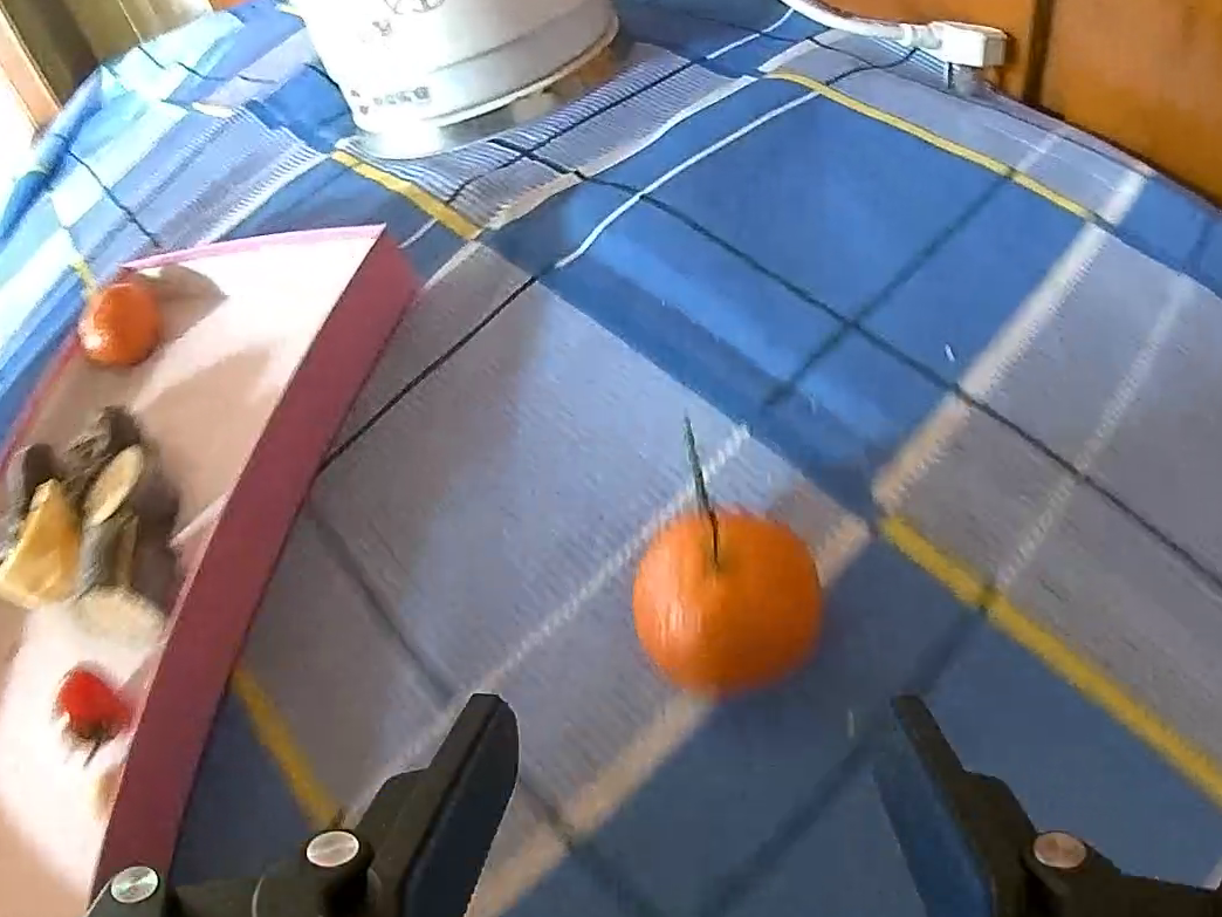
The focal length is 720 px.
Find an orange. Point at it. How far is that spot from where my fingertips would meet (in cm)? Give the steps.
Where the fingertips would meet: pixel (699, 711), depth ≈ 12.9 cm
Orange: pixel (725, 592), depth ≈ 14.2 cm
Forward = object depth − fingertip depth = 14.2 − 12.9 = 1.3 cm
Right of the fingertips ≈ 0.5 cm
Down from the fingertips ≈ -2.1 cm
Total distance = √(forward² + right² + down²) = √(1.3² + 0.5² + (-2.1)²) = 2.5 cm
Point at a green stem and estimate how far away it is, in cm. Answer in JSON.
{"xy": [699, 480], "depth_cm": 18.8}
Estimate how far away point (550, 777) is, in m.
0.158
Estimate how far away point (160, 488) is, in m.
0.196
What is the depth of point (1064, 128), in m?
0.255
